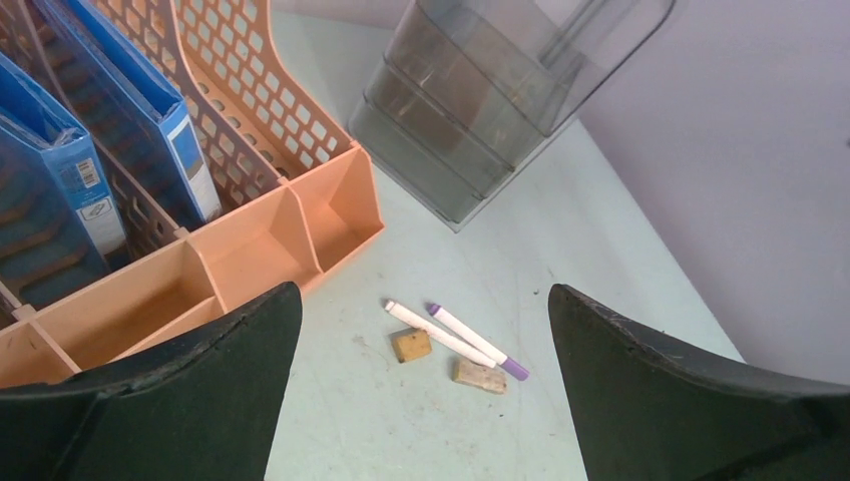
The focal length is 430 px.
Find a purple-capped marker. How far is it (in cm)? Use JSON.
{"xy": [517, 371], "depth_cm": 43.3}
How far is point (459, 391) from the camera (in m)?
0.40
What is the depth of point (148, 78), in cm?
19.6
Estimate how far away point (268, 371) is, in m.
0.12
